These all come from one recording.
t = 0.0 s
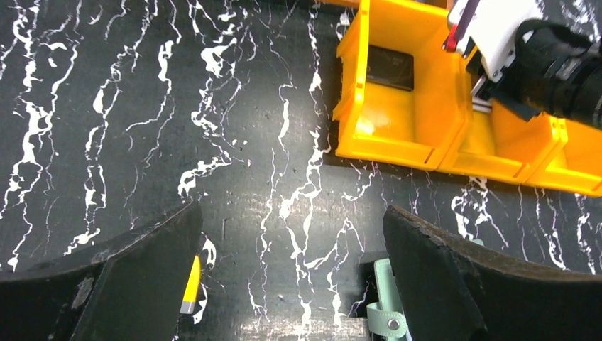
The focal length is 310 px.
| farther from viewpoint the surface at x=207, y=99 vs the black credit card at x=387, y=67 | The black credit card at x=387, y=67. |
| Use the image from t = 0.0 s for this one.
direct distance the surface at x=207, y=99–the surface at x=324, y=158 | 147 mm. |
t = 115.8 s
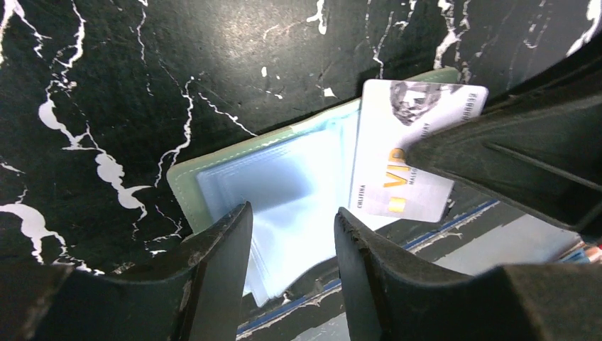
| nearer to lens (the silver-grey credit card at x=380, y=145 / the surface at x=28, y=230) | The surface at x=28, y=230. |
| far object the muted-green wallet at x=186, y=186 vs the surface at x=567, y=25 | The surface at x=567, y=25. |
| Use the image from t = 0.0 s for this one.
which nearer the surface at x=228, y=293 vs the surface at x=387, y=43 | The surface at x=228, y=293. |
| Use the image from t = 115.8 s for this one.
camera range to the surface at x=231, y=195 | 147 mm. |
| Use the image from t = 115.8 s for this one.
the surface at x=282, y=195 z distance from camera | 163 mm. |
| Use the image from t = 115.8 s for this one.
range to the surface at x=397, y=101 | 146 mm. |
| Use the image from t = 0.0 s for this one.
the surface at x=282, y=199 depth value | 334 mm. |
